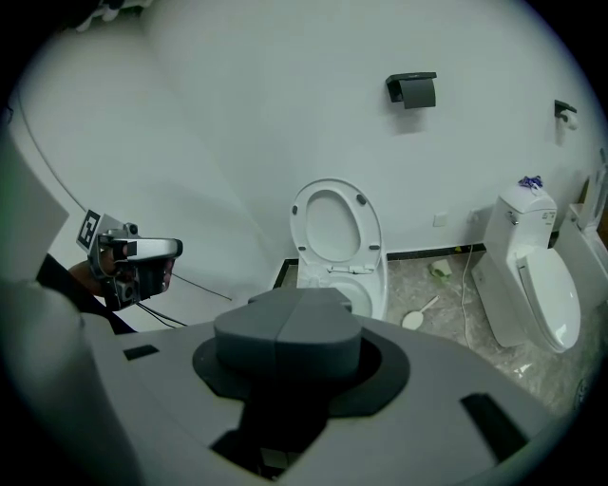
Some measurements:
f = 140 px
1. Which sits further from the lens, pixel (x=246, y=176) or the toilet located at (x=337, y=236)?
Pixel (x=246, y=176)
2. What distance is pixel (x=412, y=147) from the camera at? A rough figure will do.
49 cm
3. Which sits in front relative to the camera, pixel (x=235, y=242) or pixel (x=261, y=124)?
Pixel (x=261, y=124)
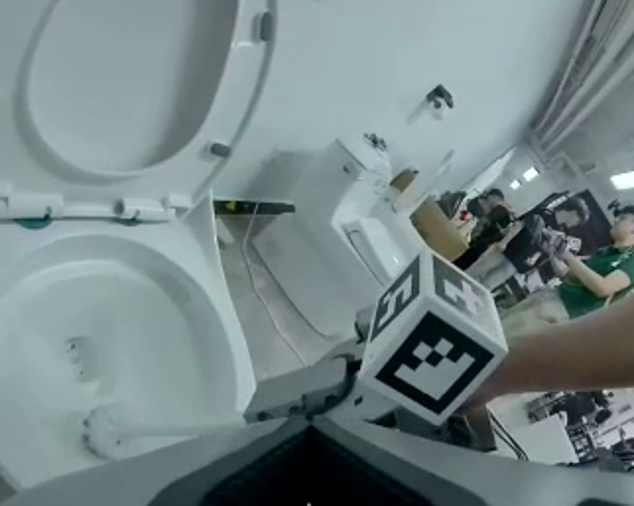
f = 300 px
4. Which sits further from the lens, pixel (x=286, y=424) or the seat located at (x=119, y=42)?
The seat located at (x=119, y=42)
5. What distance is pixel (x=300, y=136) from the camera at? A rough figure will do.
117 cm
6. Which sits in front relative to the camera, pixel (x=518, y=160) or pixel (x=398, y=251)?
Pixel (x=398, y=251)
